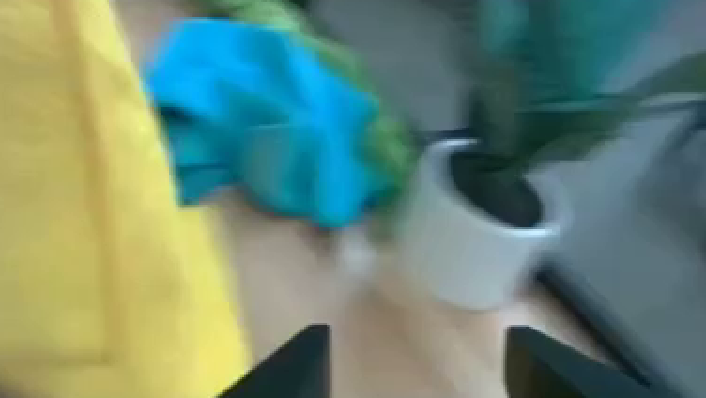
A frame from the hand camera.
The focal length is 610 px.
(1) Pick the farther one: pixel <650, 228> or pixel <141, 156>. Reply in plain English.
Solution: Between pixel <141, 156> and pixel <650, 228>, the one that lies farther from the camera is pixel <650, 228>.
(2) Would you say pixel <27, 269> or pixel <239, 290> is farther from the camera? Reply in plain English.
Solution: Of pixel <27, 269> and pixel <239, 290>, the more distant from the viewpoint is pixel <239, 290>.
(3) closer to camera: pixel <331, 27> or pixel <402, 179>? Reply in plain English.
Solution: The nearer to the camera, of pixel <331, 27> and pixel <402, 179>, is pixel <402, 179>.
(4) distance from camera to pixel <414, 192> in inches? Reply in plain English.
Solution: Pixel <414, 192> sits 16.3 in from the camera.
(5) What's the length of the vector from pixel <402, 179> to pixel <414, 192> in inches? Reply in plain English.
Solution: Pixel <402, 179> and pixel <414, 192> sit about 1.5 in from each other.
